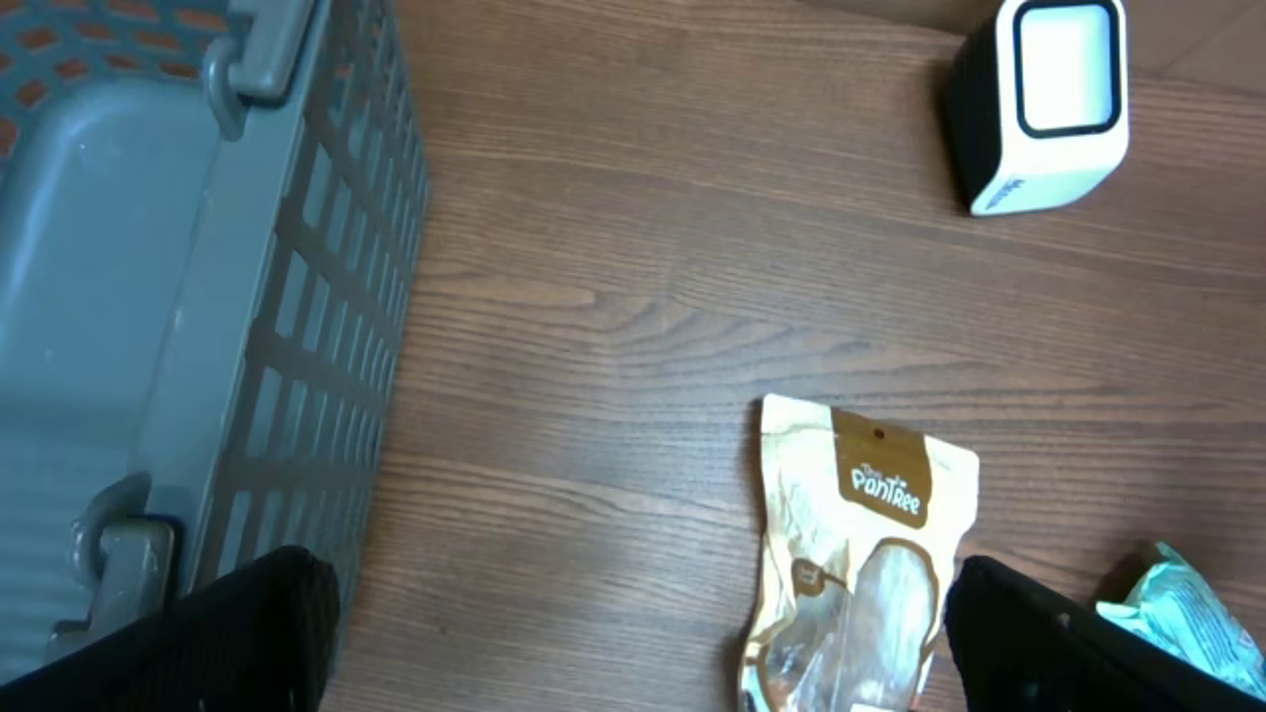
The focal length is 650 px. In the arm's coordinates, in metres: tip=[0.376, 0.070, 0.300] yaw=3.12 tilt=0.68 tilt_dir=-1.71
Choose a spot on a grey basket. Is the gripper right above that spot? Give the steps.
Grey basket: at (198, 258)
Spot straight below the gripper: (582, 522)
Gap right in the image ≈ -0.100 m
Gap up in the image ≈ 0.068 m
Image right, in the arm's axes = (cos(yaw), sin(yaw)) = (cos(3.12), sin(3.12)) = (-1.000, 0.022)
Image up, in the arm's axes = (-sin(yaw), cos(yaw)) = (-0.022, -1.000)
Move = gap right * image right + gap up * image up = -0.100 * (-1.000, 0.022) + 0.068 * (-0.022, -1.000) = (0.099, -0.070) m
Goal = tip + move = (0.376, 0.070) + (0.099, -0.070) = (0.475, 0.000) m
Distance to move = sqrt(0.099^2 + (-0.070)^2) = 0.121 m
Lined up (within 0.02 m)? 0.121 >= 0.02, so no
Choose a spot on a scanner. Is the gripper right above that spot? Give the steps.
Scanner: at (1049, 89)
Spot straight below the gripper: (582, 522)
Gap right in the image ≈ 0.278 m
Gap up in the image ≈ 0.265 m
Image right, in the arm's axes = (cos(yaw), sin(yaw)) = (cos(3.12), sin(3.12)) = (-1.000, 0.022)
Image up, in the arm's axes = (-sin(yaw), cos(yaw)) = (-0.022, -1.000)
Move = gap right * image right + gap up * image up = 0.278 * (-1.000, 0.022) + 0.265 * (-0.022, -1.000) = (-0.284, -0.259) m
Goal = tip + move = (0.376, 0.070) + (-0.284, -0.259) = (0.092, -0.189) m
Distance to move = sqrt((-0.284)^2 + (-0.259)^2) = 0.384 m
Lined up (within 0.02 m)? 0.384 >= 0.02, so no
